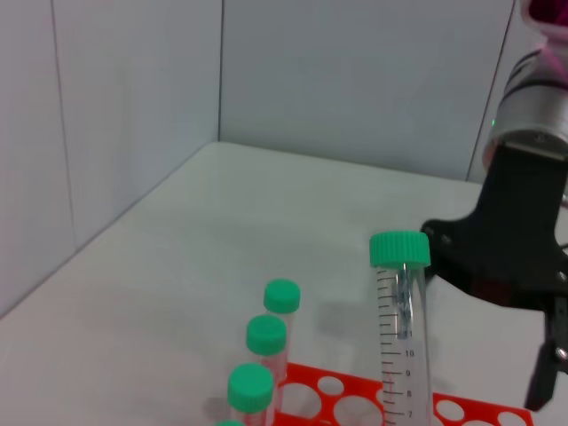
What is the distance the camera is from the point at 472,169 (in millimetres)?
782

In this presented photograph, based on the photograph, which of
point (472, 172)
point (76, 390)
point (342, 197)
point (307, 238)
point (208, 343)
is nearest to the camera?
point (76, 390)

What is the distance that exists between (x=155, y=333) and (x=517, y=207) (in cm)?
28.6

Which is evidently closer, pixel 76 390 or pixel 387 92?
pixel 76 390

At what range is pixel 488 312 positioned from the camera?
20.07 inches

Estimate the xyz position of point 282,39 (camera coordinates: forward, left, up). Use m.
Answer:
(0.757, -0.007, 0.245)

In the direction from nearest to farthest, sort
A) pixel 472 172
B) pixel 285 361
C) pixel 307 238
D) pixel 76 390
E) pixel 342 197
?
pixel 285 361, pixel 76 390, pixel 307 238, pixel 342 197, pixel 472 172

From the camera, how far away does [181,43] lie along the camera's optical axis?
65.2cm

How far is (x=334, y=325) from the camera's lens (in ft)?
1.542

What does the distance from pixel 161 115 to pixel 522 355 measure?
1.489 ft

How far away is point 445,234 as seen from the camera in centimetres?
31.1

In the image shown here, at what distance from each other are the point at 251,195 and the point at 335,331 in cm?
26.2

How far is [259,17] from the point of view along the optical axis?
75.1cm

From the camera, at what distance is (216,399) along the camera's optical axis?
38.5 centimetres

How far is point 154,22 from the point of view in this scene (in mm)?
578

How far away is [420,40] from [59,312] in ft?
1.805

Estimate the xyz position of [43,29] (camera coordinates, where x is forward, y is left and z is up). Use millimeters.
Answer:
(414, 178, 141)

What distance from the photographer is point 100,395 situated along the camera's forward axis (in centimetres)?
37.9

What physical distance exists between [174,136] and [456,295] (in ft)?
1.273

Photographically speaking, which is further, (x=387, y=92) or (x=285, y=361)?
(x=387, y=92)

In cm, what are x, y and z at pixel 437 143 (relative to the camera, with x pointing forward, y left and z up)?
(77.3, -22.6, 10.2)

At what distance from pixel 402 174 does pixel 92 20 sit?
0.478 m

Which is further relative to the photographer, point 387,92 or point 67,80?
point 387,92
